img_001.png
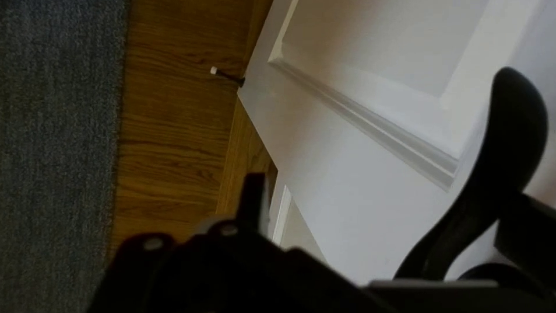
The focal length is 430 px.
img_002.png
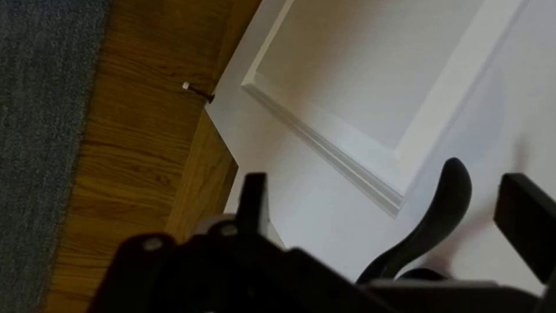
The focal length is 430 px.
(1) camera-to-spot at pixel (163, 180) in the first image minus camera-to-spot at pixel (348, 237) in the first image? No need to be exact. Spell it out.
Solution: seventy-five centimetres
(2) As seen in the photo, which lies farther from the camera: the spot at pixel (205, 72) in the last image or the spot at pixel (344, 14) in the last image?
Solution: the spot at pixel (205, 72) in the last image
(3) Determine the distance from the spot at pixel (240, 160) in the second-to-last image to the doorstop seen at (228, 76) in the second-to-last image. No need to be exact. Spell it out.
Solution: twenty-two centimetres
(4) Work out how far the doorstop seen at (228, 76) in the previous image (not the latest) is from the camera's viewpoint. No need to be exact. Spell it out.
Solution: one hundred four centimetres
